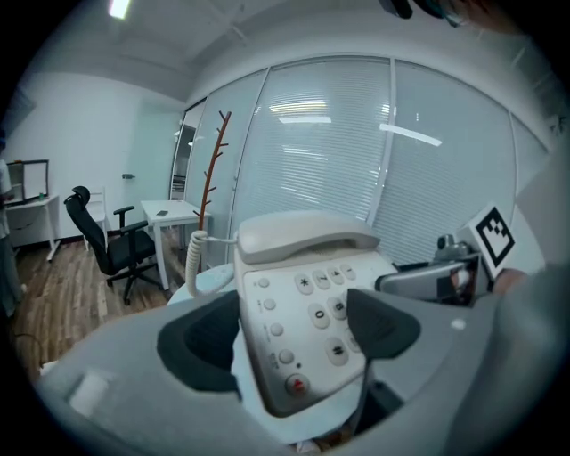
<question>I want the depth gap: how far behind the point at (319, 119) is the point at (261, 137)? Answer in cm.</question>
<answer>21.6 centimetres</answer>
<question>Which sits closer to the camera, the point at (208, 145) or the point at (183, 185), in this frame?</question>
<answer>The point at (208, 145)</answer>
<question>At what distance from the camera does the point at (323, 152) appear? Answer in cm.</question>
<answer>80.2 centimetres</answer>
<question>Estimate the camera's range to the point at (224, 191). Answer in cm.</question>
<answer>123.6 centimetres</answer>
<question>the depth at the point at (362, 134)? Answer in cm.</question>
<answer>67.5 centimetres</answer>
<question>Can you estimate how far the point at (224, 191) is from the point at (319, 119)? Answer in cm.</question>
<answer>103.4 centimetres</answer>
